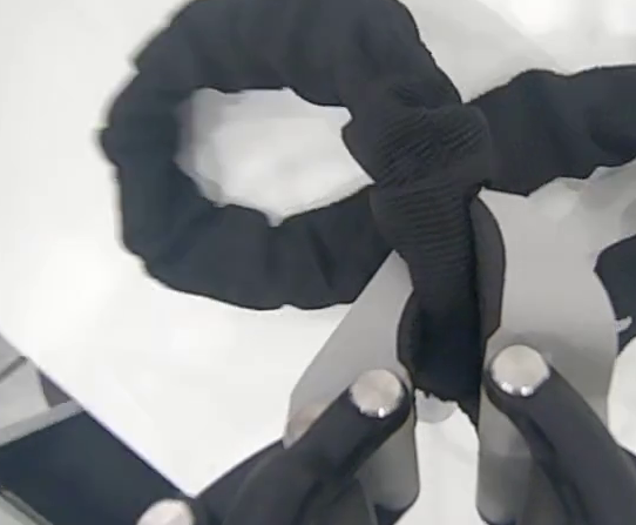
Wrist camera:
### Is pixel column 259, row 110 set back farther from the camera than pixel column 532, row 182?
yes

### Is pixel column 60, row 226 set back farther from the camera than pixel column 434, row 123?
yes

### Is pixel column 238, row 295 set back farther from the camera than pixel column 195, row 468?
no

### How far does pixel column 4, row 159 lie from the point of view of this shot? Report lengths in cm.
roughly 26 centimeters

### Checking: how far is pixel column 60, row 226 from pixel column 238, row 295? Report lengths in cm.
roughly 10 centimeters

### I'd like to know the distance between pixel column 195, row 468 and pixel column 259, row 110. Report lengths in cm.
roughly 19 centimeters

